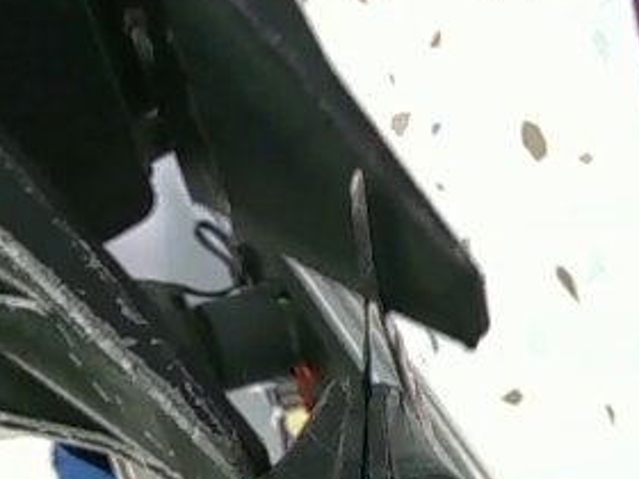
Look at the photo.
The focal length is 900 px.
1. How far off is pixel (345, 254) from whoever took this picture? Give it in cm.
13.7 centimeters
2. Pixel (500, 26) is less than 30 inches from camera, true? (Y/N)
Y
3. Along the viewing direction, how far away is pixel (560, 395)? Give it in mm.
379 millimeters
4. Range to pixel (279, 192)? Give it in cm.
14.3 centimeters
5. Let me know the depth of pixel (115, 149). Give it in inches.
6.6 inches
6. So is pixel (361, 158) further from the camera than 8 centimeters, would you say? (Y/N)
Y
